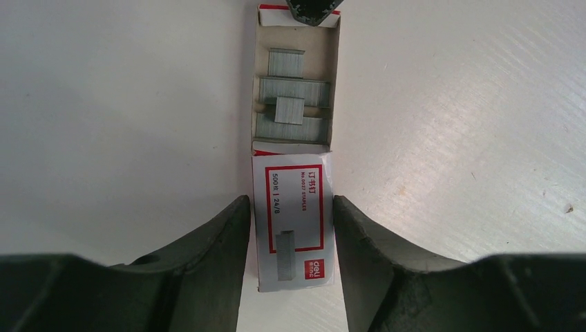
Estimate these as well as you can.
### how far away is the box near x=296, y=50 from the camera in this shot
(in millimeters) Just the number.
144

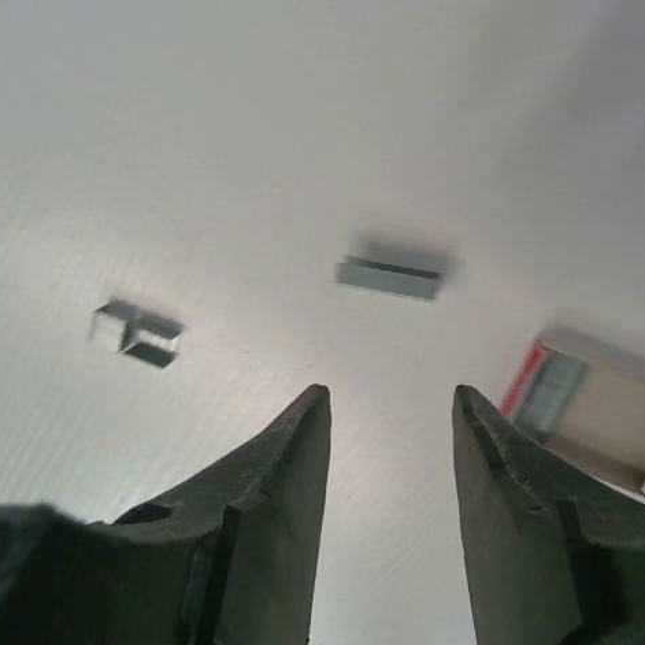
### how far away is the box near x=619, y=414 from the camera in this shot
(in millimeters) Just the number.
212

